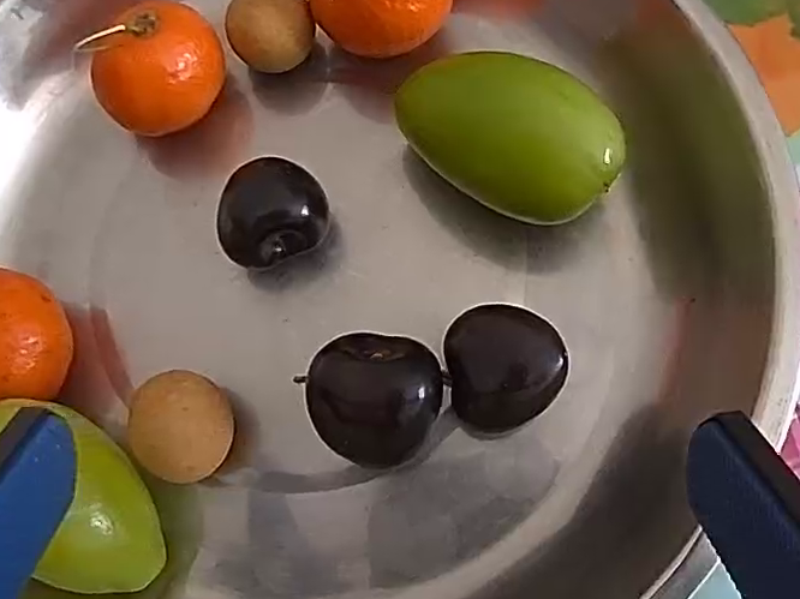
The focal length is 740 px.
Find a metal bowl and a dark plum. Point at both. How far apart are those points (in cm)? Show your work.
Metal bowl: pixel (759, 192), depth ≈ 14.6 cm
Dark plum: pixel (374, 396), depth ≈ 14.4 cm
Gap across the image ≈ 9.4 cm
Depth gap = 14.6 − 14.4 = 0.2 cm
Distance = √(gap across the image² + depth gap²) = √(9.4² + 0.2²) = 9.4 cm
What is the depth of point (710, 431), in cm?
9.7
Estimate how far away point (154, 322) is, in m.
0.18
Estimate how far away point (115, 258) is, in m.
0.19
